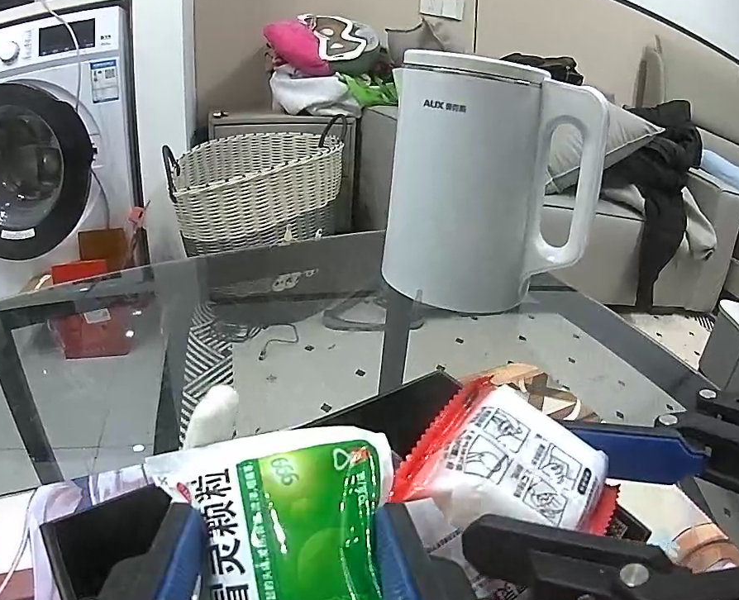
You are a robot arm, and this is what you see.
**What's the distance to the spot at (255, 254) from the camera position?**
54.0 centimetres.

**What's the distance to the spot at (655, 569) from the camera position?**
8.9 centimetres.

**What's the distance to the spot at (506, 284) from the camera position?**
45.7 centimetres.

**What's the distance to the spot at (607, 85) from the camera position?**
198.8 centimetres.

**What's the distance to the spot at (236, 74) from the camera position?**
164.7 centimetres.

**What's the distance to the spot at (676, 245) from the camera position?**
141.1 centimetres.

